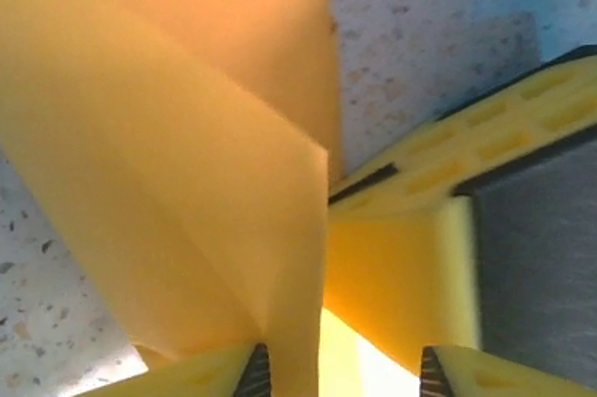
<question>The paper at [144, 4]: how far in front of the fingers, along the direction the hand points in m?</question>
<answer>0.032 meters</answer>
<question>With depth held fixed, what translation aligns the gripper with the paper at [144, 4] in m?</question>
<answer>Left by 0.033 meters, up by 0.048 meters</answer>
